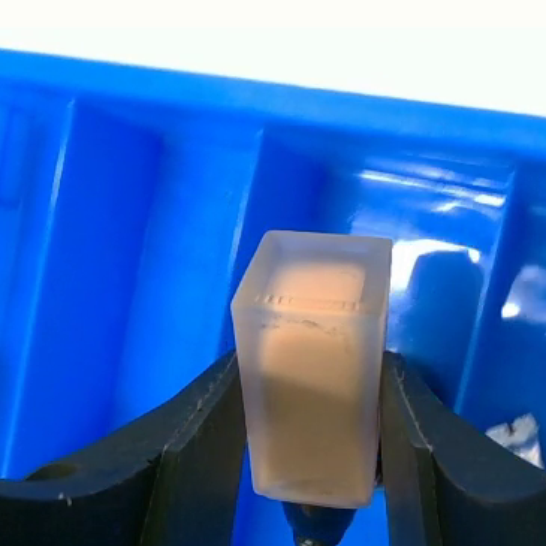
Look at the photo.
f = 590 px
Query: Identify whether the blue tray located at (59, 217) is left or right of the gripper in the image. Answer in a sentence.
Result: To grasp the blue tray, the jaws have to slide left.
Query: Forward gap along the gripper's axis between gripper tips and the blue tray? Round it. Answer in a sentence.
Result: The approach depth from the fingertips to the blue tray is about 8 centimetres.
